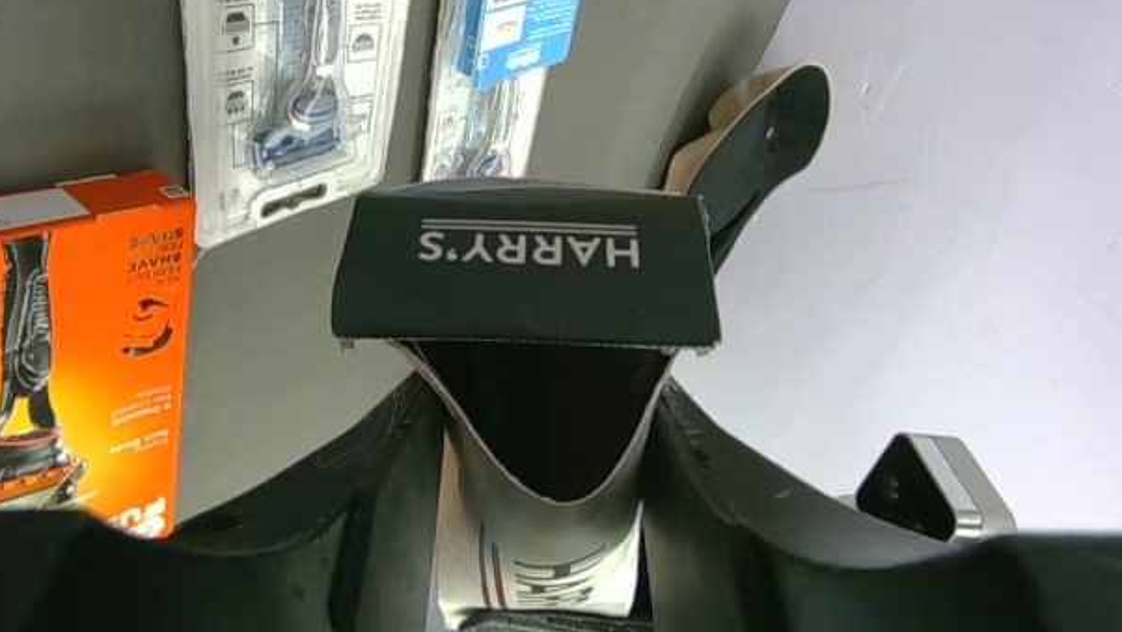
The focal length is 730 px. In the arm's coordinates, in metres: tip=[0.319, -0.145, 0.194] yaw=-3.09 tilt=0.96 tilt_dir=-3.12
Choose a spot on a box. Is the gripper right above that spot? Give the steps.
Box: pixel (60, 288)
Spot straight below the gripper: (55, 90)
Offset right in the picture ~ -0.036 m
Offset up in the picture ~ -0.044 m
Picture right, in the arm's axes = (cos(yaw), sin(yaw)) = (cos(-3.09), sin(-3.09)) = (-0.999, -0.052)
Picture up, in the arm's axes = (-sin(yaw), cos(yaw)) = (0.052, -0.999)
Move = offset right * picture right + offset up * picture up = -0.036 * (-0.999, -0.052) + (-0.044) * (0.052, -0.999) = (0.034, 0.046) m
Goal = tip + move = (0.319, -0.145) + (0.034, 0.046) = (0.353, -0.099) m
Length of the move = sqrt(0.034**2 + 0.046**2) = 0.057 m
Lined up (within 0.02 m)? 0.057 >= 0.02, so no
